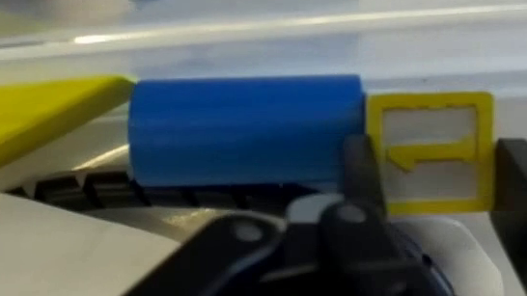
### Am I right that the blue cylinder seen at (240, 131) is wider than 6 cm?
no

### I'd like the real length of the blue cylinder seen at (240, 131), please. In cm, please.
5.9

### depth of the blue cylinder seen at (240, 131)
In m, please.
0.177

